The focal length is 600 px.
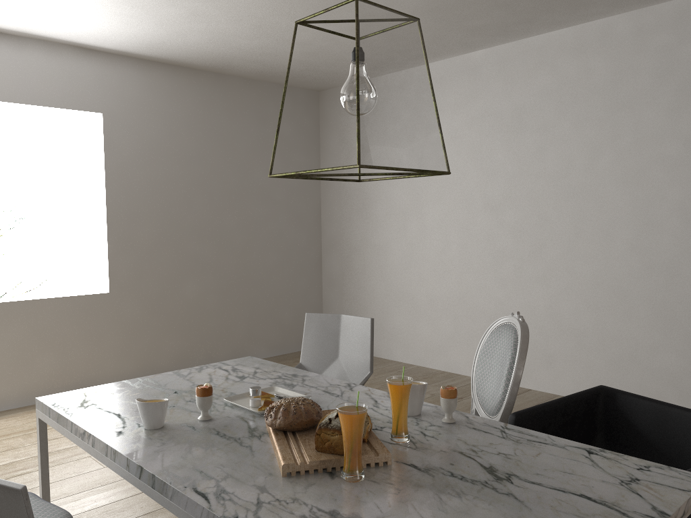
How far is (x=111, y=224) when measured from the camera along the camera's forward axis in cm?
424

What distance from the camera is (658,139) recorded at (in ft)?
11.3

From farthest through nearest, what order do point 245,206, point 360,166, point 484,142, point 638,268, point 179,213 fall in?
point 245,206, point 179,213, point 484,142, point 638,268, point 360,166

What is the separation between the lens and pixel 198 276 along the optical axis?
4737mm

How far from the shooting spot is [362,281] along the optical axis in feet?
17.2

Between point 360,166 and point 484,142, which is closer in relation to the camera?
point 360,166

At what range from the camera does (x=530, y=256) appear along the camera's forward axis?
4.06 m

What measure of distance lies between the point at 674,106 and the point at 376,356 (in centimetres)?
294

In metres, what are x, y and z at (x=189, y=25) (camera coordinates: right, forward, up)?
(-0.95, 3.64, 1.42)

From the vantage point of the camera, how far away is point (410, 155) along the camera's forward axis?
1.32 meters

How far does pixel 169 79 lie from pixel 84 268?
1.57 m

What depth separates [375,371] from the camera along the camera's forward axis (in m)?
4.65

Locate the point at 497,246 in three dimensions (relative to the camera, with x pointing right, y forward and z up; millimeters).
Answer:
(1078, 4239, 88)

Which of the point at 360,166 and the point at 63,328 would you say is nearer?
the point at 360,166

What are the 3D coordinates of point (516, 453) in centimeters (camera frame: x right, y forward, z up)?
(42, 147, -48)

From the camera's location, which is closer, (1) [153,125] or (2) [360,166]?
(2) [360,166]

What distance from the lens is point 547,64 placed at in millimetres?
3898

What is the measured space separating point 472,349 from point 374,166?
11.3 ft

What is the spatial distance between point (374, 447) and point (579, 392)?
89cm

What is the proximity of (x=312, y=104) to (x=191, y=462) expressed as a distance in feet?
14.6

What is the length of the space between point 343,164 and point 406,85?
13.2 feet

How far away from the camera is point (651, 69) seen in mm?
3442

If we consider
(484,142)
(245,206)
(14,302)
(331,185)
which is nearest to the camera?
(14,302)
